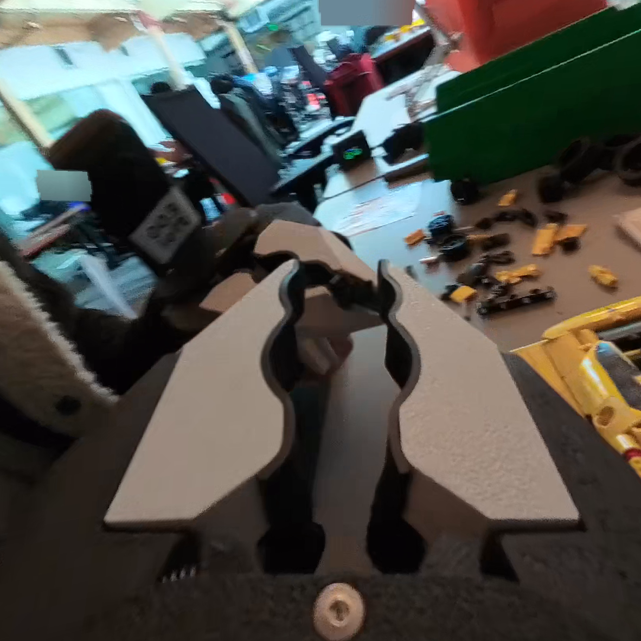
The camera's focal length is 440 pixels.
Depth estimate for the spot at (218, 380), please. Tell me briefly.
The estimated depth of the spot at (218, 380) from the camera is 89 millimetres.
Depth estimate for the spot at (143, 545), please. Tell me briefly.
The estimated depth of the spot at (143, 545) from the camera is 63 millimetres.
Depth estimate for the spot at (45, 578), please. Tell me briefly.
The estimated depth of the spot at (45, 578) from the camera is 60 millimetres.
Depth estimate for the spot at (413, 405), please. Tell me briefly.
The estimated depth of the spot at (413, 405) from the camera is 81 millimetres.
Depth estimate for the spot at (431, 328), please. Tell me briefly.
The estimated depth of the spot at (431, 328) from the camera is 100 millimetres.
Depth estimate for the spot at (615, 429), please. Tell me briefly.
The estimated depth of the spot at (615, 429) from the camera is 152 millimetres.
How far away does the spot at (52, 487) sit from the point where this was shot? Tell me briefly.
The estimated depth of the spot at (52, 487) from the camera is 71 millimetres.
